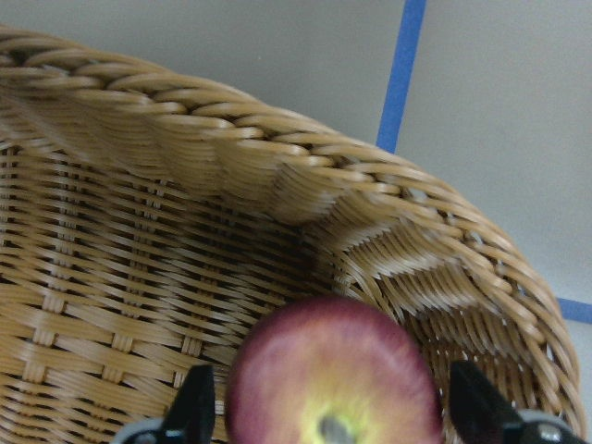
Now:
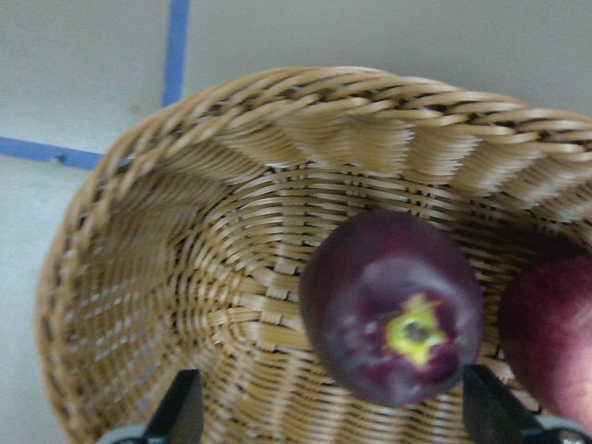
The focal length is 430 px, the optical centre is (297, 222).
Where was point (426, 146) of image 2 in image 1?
[95, 123]
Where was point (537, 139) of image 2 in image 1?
[184, 111]
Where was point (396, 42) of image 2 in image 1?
[134, 25]
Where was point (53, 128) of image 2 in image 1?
out of view
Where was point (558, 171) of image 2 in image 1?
[234, 156]
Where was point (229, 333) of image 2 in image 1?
out of view
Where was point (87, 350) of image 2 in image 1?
out of view
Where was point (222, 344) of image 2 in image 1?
out of view
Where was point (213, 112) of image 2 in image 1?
out of view
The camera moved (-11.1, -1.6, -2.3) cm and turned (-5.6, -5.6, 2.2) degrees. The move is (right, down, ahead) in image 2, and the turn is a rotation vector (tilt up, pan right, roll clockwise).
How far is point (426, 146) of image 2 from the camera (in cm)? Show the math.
Same point in image 1: (95, 123)
Lens distortion: small
With the camera's turn undone = (95, 123) rotated by (5.6, 5.6, -2.2) degrees = (135, 90)
Disparity in x = 135 - 426 = -291 px
Pixels from centre = 135 - 297 = -162 px
Depth = (focal length · move right - pixels from centre · move ahead) / disparity = (430 · (-11.1) - (-162) · (-2.3)) / (-291) = (-4773 - 372.6) / (-291) = -5145.6 / (-291) = 17.7 cm
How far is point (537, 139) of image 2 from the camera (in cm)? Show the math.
Same point in image 1: (184, 111)
Lens distortion: small
With the camera's turn undone = (184, 111) rotated by (5.6, 5.6, -2.2) degrees = (220, 71)
Disparity in x = 220 - 537 = -317 px
Pixels from centre = 220 - 297 = -77 px
Depth = (focal length · move right - pixels from centre · move ahead) / disparity = (430 · (-11.1) - (-77) · (-2.3)) / (-317) = (-4773 - 177.1) / (-317) = -4950.1 / (-317) = 15.6 cm
